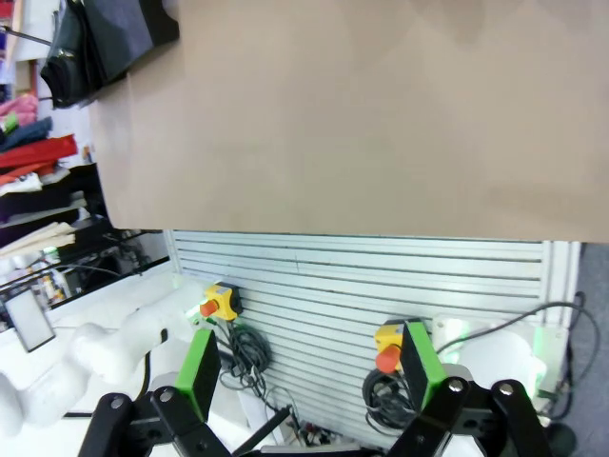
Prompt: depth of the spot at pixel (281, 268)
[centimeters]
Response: Depth: 76.2 centimeters.

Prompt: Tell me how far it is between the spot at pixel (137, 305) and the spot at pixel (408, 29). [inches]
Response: That's roughly 44.0 inches.

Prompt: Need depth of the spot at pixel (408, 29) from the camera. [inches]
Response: Depth: 12.8 inches.

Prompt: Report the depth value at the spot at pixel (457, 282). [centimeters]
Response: Roughly 52.7 centimeters.

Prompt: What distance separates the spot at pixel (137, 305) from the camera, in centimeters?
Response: That's 107.4 centimeters.

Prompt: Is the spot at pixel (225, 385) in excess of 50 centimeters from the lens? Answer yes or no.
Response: Yes

